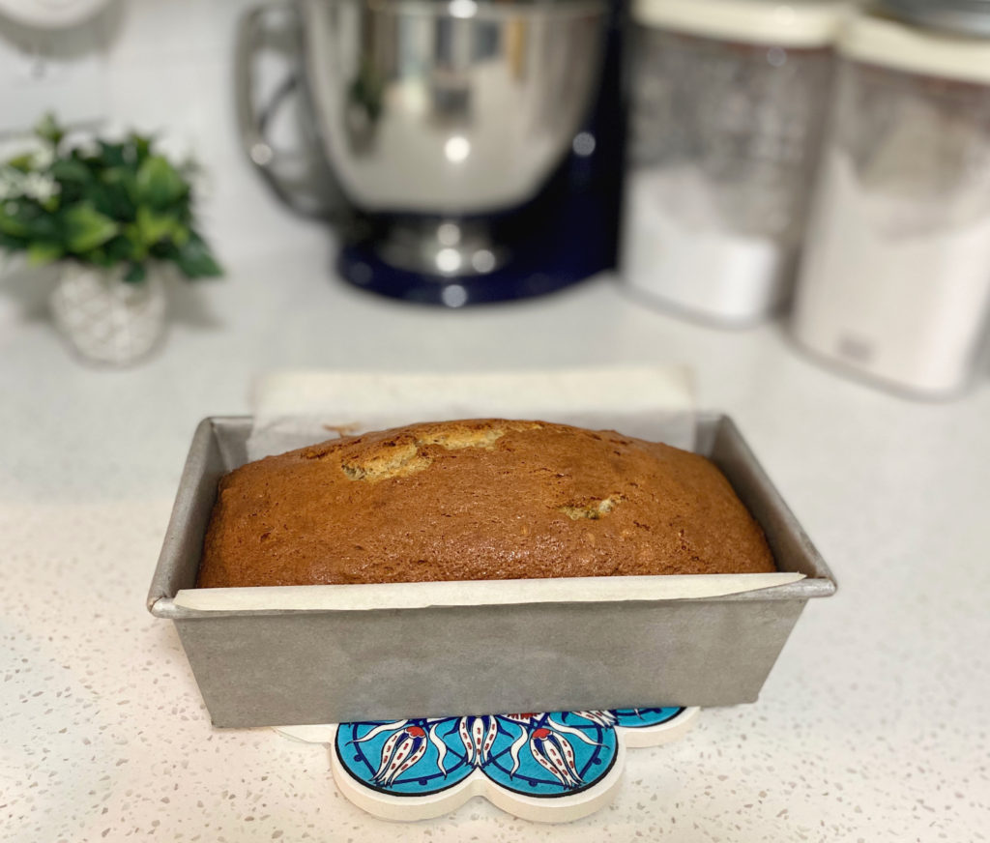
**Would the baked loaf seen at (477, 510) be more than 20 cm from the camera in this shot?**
yes

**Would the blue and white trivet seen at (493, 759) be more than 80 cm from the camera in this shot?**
no

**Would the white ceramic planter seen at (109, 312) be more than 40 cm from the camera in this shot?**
yes

